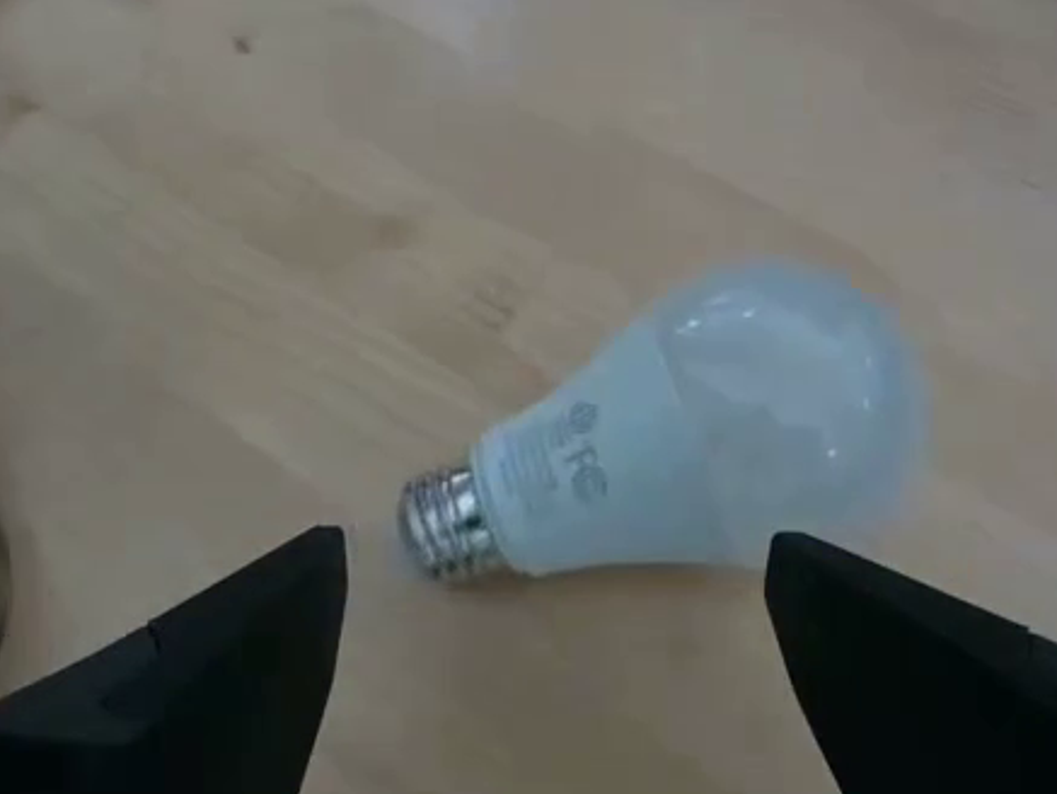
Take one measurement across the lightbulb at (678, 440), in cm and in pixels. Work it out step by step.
Actual size ≈ 12.8 cm
Edges: (406, 538), (913, 356)
Apparent size = sqrt((913 - 406)^2 + (538 - 356)^2) = 539 px
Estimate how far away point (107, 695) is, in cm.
6.3
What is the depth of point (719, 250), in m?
0.202
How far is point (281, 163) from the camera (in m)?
0.222
